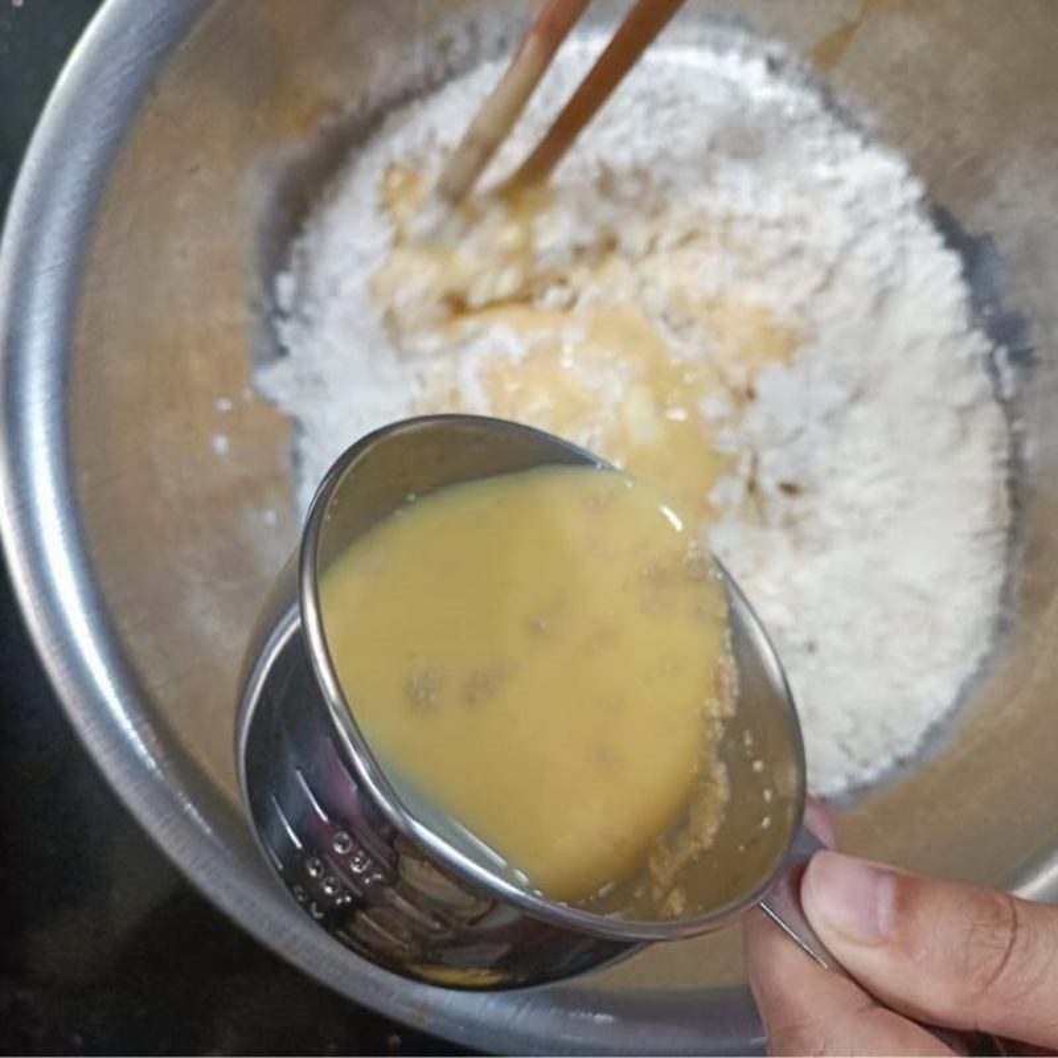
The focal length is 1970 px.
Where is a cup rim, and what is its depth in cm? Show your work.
Location: (389, 791)
Edge pixels: (314, 497), (651, 938)
Apparent span = √((651 − 314)² + (938 − 497)²) = 555 px
Real span ≈ 7.4 cm
Depth = focal length × real span / apparent span = 1970 × 7.4 / 555 = 26.3 cm
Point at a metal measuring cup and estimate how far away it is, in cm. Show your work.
Location: (419, 848)
Edge pixels: (261, 618), (828, 963)
Apparent span = √((828 − 261)² + (963 − 618)²) = 664 px
Real span ≈ 9.7 cm
Depth = focal length × real span / apparent span = 1970 × 9.7 / 664 = 28.8 cm
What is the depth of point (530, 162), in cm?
36.8
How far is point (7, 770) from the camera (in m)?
0.346
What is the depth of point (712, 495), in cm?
37.3
